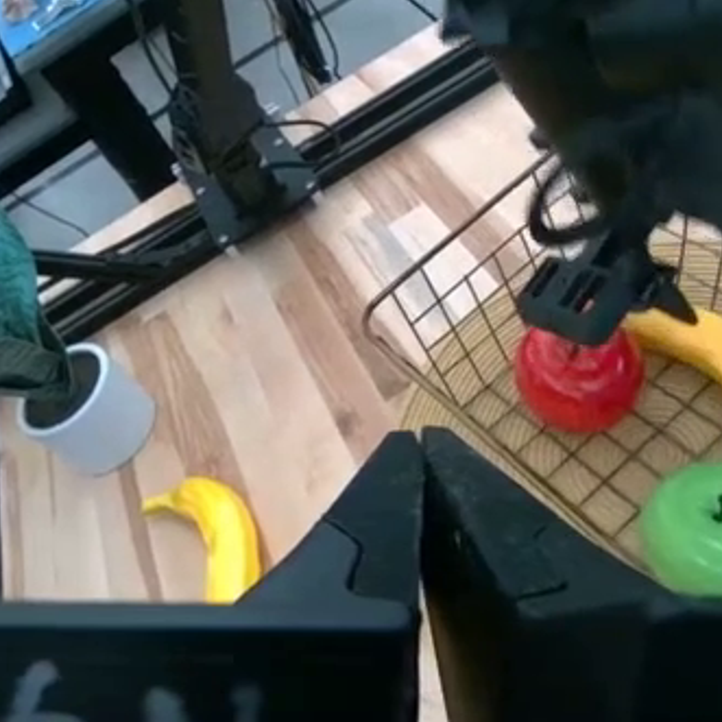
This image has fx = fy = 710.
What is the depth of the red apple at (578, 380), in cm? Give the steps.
Real size ≈ 7.6 cm
Edges: (518, 380), (642, 380)
Apparent size = 642 - 518 = 124 px
Depth = focal length * real size / apparent size = 710 * 7.6 / 124 = 43.5 cm
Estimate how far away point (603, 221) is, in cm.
35.3
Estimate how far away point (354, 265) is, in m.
0.692
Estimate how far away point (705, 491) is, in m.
0.373
